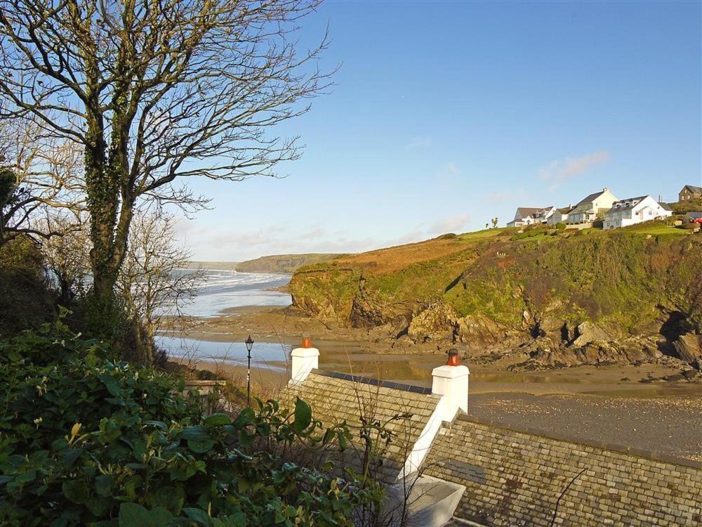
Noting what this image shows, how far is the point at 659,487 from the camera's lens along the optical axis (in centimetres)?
859

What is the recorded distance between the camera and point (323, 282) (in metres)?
57.3

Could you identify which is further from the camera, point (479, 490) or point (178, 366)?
point (178, 366)

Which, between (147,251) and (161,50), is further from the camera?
(147,251)

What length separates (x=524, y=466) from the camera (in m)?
9.61

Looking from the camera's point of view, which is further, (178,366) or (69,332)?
(178,366)

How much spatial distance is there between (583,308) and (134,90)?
1609 inches

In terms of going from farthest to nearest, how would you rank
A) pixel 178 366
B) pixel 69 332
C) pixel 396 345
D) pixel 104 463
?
pixel 396 345, pixel 178 366, pixel 69 332, pixel 104 463

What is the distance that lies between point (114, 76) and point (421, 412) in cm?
892

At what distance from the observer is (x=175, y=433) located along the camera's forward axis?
1.96m

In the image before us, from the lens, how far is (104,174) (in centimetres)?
1118

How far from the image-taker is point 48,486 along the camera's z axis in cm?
182

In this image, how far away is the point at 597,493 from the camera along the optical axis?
8750 millimetres

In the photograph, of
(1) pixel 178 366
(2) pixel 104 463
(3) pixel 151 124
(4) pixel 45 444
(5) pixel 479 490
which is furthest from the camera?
(1) pixel 178 366

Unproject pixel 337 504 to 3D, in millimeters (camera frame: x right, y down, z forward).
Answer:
(-55, 966, 2043)

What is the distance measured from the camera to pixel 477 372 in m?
33.1

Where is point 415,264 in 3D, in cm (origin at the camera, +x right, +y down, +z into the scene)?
(695, 11, 5444)

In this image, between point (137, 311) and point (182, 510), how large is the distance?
20645 mm

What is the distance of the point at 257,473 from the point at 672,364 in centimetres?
3903

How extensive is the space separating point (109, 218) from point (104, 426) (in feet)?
33.8

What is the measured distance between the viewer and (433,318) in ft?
146

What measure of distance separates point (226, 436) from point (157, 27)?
9338 mm

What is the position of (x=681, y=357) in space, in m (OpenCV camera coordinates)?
(23.01, 6.53, 35.44)
